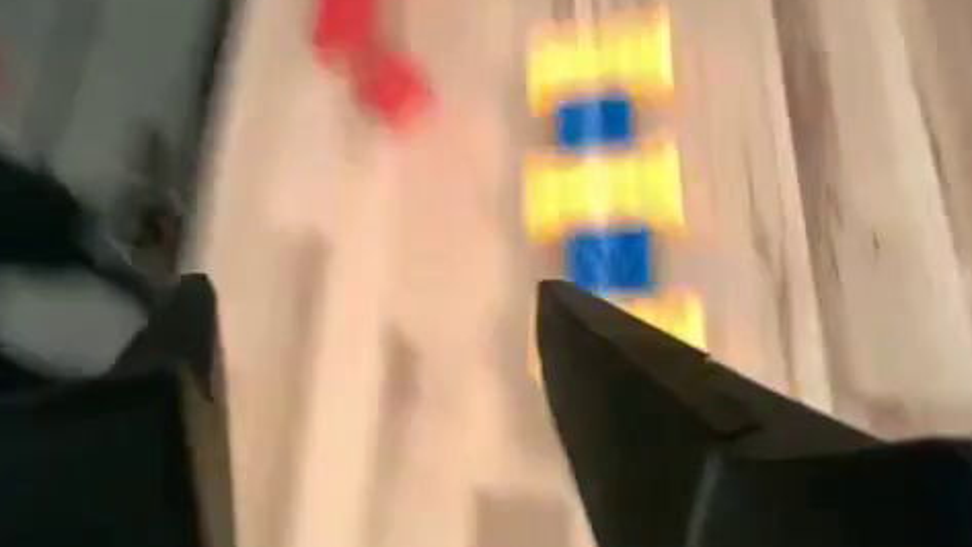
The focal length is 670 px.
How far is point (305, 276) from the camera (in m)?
0.36
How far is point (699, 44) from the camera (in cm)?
30.6
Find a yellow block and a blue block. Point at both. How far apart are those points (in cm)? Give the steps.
Yellow block: pixel (613, 56), depth ≈ 29.9 cm
Blue block: pixel (609, 253), depth ≈ 26.6 cm
Offset across the image ≈ 8.7 cm
Depth offset = 29.9 − 26.6 = 3.3 cm
Distance = √(offset across the image² + depth offset²) = √(8.7² + 3.3²) = 9.3 cm
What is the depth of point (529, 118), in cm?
33.1
